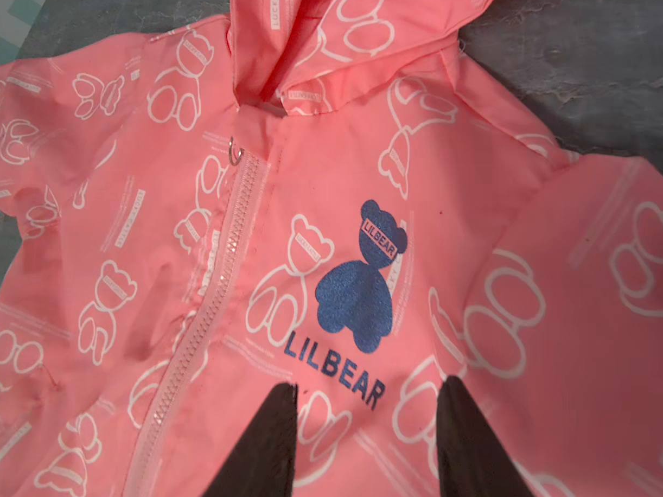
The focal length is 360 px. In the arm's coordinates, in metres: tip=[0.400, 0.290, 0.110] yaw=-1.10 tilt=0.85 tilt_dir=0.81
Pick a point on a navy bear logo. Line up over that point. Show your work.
Navy bear logo: pixel (357, 284)
Going straight down, the gripper lands at: (425, 382)
Error right in the image ≈ -0.036 m
Error up in the image ≈ 0.042 m
Image right, in the arm's axes = (cos(yaw), sin(yaw)) = (cos(-1.10), sin(-1.10)) = (0.454, -0.891)
Image up, in the arm's axes = (-sin(yaw), cos(yaw)) = (0.891, 0.454)
Move = error right × image right + error up × image up = -0.036 × (0.454, -0.891) + 0.042 × (0.891, 0.454) = (0.021, 0.051) m
Goal = tip + move = (0.400, 0.290) + (0.021, 0.051) = (0.421, 0.341) m
Length of the move = √(0.021² + 0.051²) = 0.055 m
Lined up to begin with (within 0.02 m)? 0.055 ≥ 0.02, so no
